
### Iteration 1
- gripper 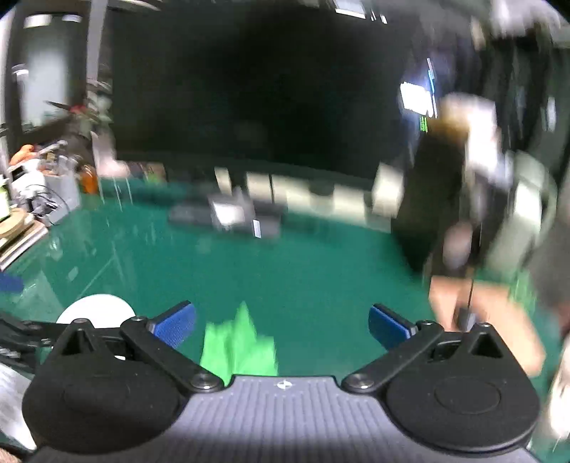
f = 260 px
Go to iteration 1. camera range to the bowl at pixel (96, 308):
228 millimetres
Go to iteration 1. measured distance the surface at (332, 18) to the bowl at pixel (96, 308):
488 millimetres

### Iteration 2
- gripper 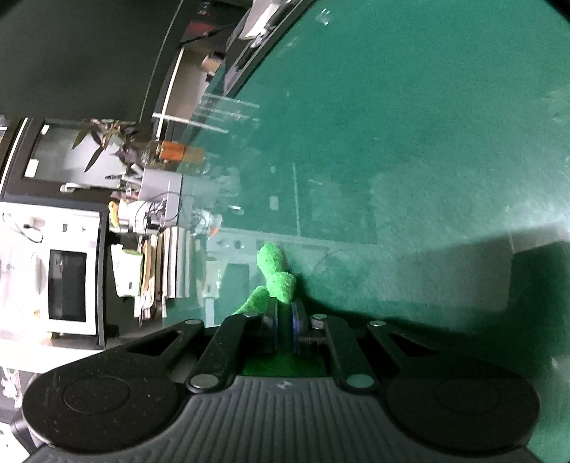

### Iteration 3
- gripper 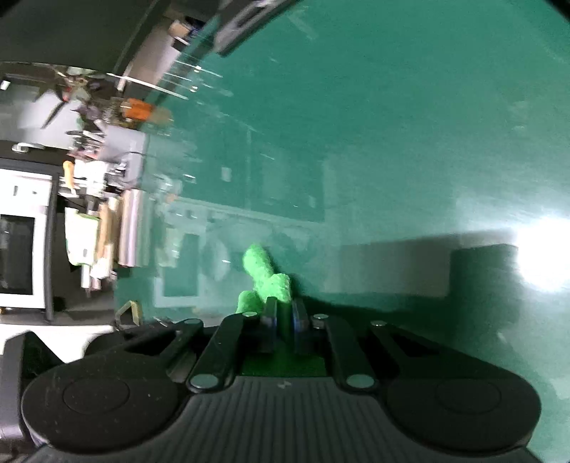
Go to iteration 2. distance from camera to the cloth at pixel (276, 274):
166 millimetres
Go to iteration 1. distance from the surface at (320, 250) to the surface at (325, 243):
27 millimetres
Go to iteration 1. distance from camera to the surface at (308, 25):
294 millimetres
